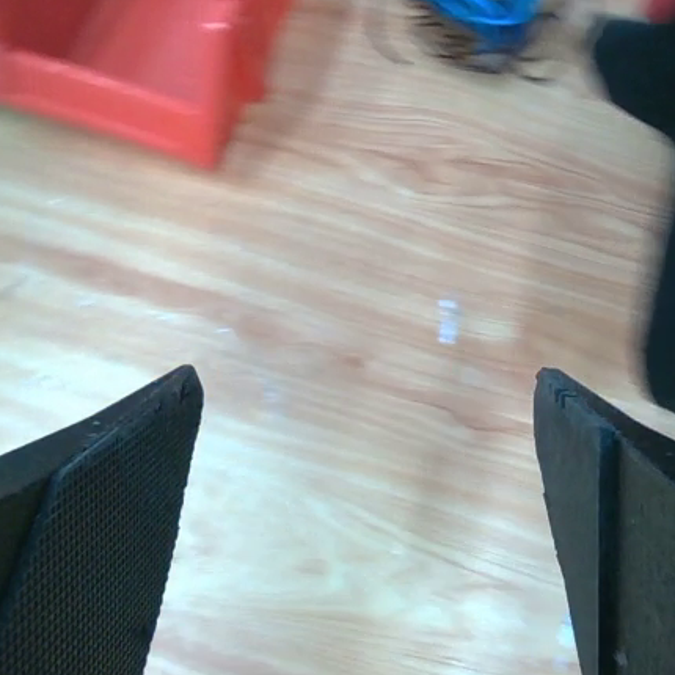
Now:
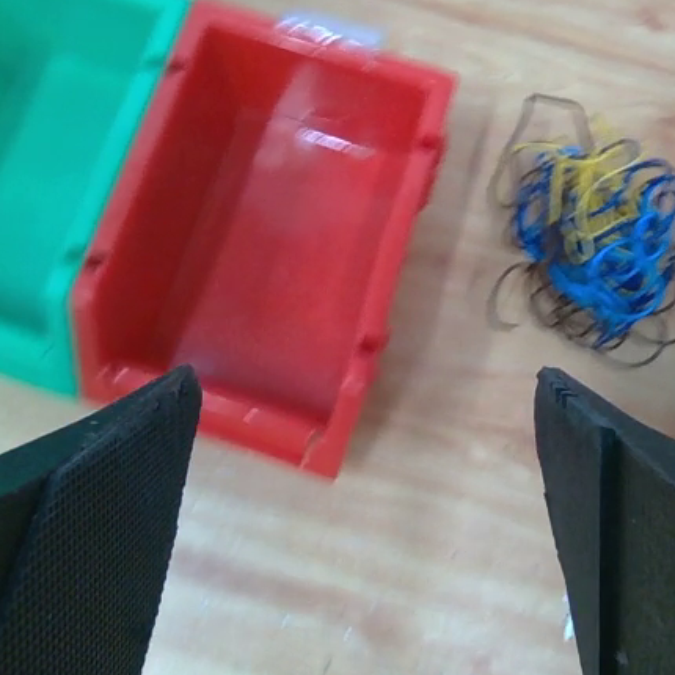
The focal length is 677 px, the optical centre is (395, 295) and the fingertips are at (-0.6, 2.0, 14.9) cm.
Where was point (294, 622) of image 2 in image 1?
[172, 318]
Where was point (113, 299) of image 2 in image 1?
out of view
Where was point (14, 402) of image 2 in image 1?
out of view
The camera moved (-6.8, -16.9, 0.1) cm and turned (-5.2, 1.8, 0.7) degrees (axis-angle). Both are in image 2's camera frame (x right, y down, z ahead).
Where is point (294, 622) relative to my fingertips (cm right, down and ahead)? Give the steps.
Same point in image 1: (172, 318)
Lens distortion: small
Corrected for the turn = (172, 318) rotated by (5.2, -1.8, -0.7) degrees = (148, 259)
Shift in y = 259 − 622 = -363 px
Pixels from centre = 259 − 295 = -36 px
Depth = (focal length × move down − pixels from centre × move ahead) ÷ shift = (677 × (-16.9) − (-36) × 0.1) ÷ (-363) = (-11441.3 − (-3.6)) ÷ (-363) = -11437.7 ÷ (-363) = 31.5 cm
Right of the camera = (x − centre x) × depth ÷ focal length = (294 − 395) × 31.5 ÷ 677 = -4.7 cm
Down from the camera = (y − centre y) × depth ÷ focal length = (622 − 295) × 31.5 ÷ 677 = 15.2 cm
Offset = (right, down, depth) − fingertips = (-4.7, 15.2, 31.5) − (-0.6, 2.0, 14.9) = (-4.1, 13.2, 16.6) cm
Between the fingers? no
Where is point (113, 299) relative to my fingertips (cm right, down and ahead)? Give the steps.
Same point in image 1: out of view, so can't triangulate
Estimated depth ≈ 28.0 cm
Right of the camera = (x − centre x) × depth ÷ focal length = (113 − 395) × 28.0 ÷ 677 = -11.7 cm
Down from the camera = (y − centre y) × depth ÷ focal length = (299 − 295) × 28.0 ÷ 677 = 0.2 cm
Offset = (right, down, depth) − fingertips = (-11.7, 0.2, 28.0) − (-0.6, 2.0, 14.9) = (-11.1, -1.8, 13.1) cm
Between the fingers? no
